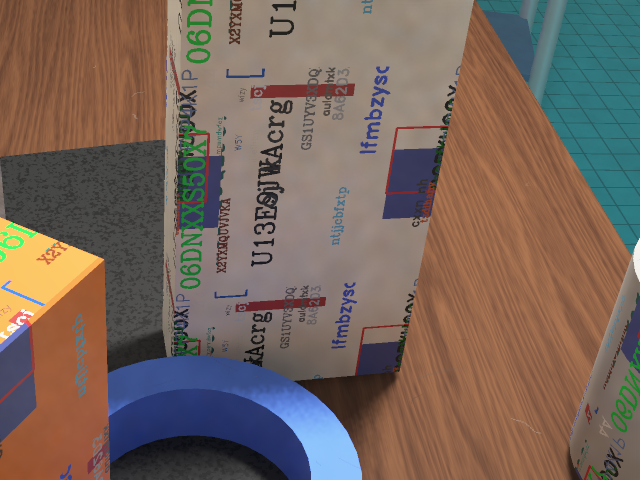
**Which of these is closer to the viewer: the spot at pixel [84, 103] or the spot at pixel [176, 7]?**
the spot at pixel [176, 7]

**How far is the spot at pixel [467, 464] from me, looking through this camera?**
39.4 cm, roughly.

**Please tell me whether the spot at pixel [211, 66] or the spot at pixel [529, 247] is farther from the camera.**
Farther: the spot at pixel [529, 247]

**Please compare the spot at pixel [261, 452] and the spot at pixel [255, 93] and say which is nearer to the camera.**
The spot at pixel [255, 93] is nearer.

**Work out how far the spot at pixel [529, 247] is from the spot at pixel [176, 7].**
roughly 24.5 cm

